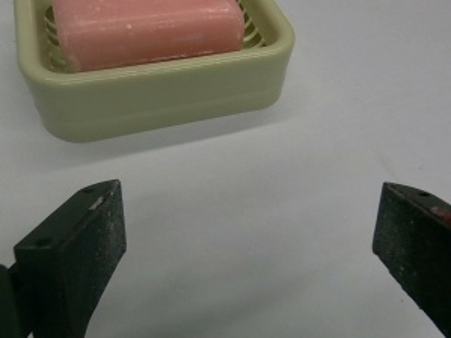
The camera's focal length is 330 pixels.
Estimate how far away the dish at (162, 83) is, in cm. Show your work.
True size ≈ 11.4 cm
Edge pixels: (21, 70), (285, 70)
Size in pixels = 285 - 21 = 264 px
Depth = focal length × true size / size in pixels = 330 × 11.4 / 264 = 14.2 cm
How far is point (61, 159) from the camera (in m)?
0.14
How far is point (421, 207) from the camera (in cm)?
7.8
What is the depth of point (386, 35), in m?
0.22
